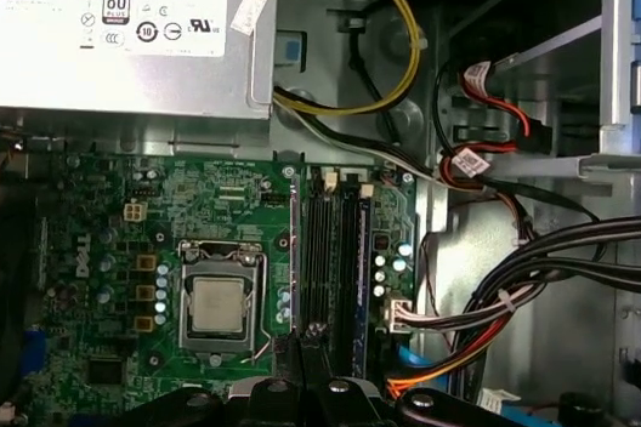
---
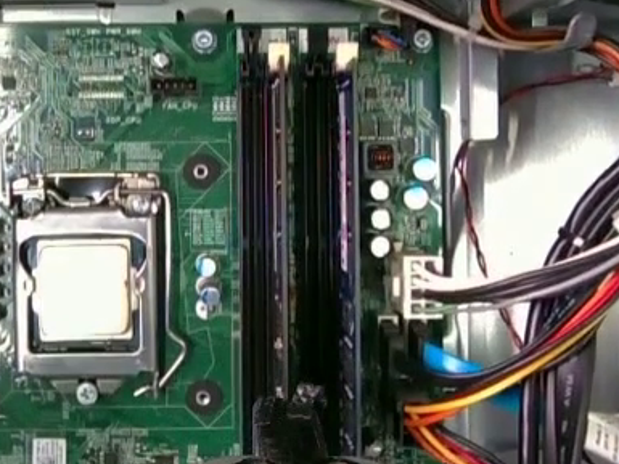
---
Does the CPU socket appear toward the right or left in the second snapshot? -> left
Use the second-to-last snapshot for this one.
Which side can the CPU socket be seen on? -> left
